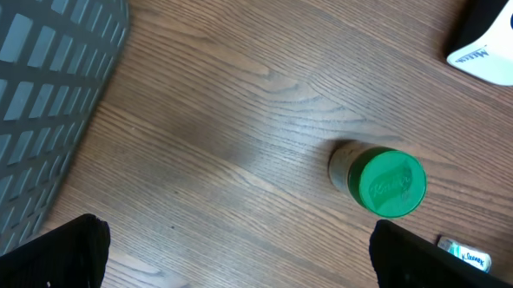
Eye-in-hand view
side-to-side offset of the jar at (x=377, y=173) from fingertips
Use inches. right: 5.2in
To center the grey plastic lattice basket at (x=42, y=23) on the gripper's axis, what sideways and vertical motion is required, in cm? left: 11.5cm, then up: 5.7cm
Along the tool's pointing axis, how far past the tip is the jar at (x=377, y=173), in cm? about 14.8cm
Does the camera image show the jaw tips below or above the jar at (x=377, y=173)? below
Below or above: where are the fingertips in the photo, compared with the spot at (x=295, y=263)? above
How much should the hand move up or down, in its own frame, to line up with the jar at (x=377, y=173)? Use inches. down: 3.1in
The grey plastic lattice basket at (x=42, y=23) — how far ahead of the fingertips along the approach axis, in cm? about 10.6cm
